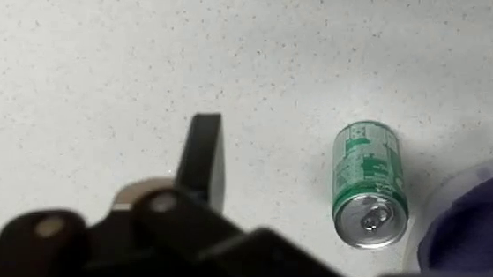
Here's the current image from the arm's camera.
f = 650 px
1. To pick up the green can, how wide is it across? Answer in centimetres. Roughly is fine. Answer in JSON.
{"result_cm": 5}
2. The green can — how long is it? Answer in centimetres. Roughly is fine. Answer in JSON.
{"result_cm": 11}
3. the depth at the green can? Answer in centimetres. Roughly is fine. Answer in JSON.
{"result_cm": 47}
